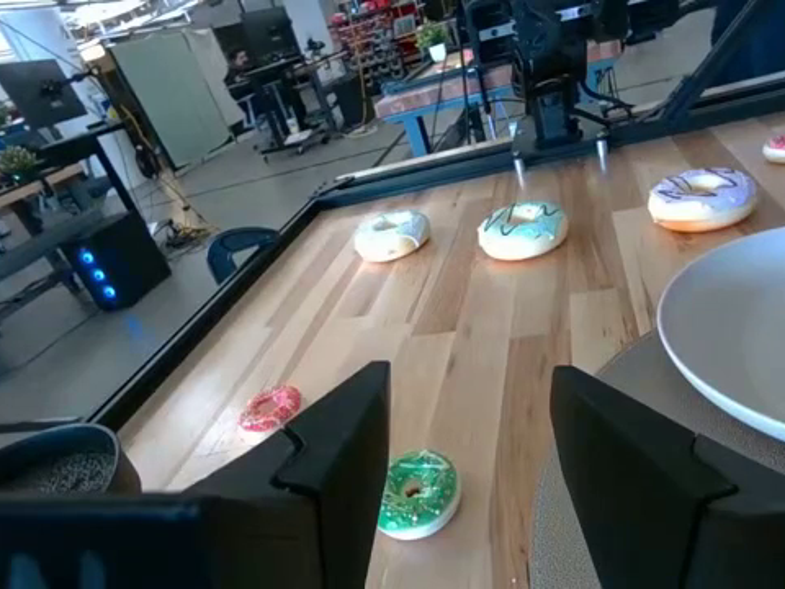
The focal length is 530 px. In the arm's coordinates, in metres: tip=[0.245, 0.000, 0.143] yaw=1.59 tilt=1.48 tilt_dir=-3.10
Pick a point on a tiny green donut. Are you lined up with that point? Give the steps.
Tiny green donut: at (417, 490)
Where the gripper would land if it went straight down: below the picture
Offset right in the picture ≈ -0.054 m
Offset up in the picture ≈ 0.111 m
Picture right, in the arm's axes = (cos(yaw), sin(yaw)) = (cos(1.59), sin(1.59)) = (-0.019, 1.000)
Picture up, in the arm's axes = (-sin(yaw), cos(yaw)) = (-1.000, -0.019)
Move = offset right × picture right + offset up × picture up = -0.054 × (-0.019, 1.000) + 0.111 × (-1.000, -0.019) = (-0.110, -0.056) m
New position = tip + move = (0.245, 0.000) + (-0.110, -0.056) = (0.135, -0.056) m
Length of the move = √((-0.110)² + (-0.056)²) = 0.123 m
Lined up (within 0.02 m)? 0.123 ≥ 0.02, so no
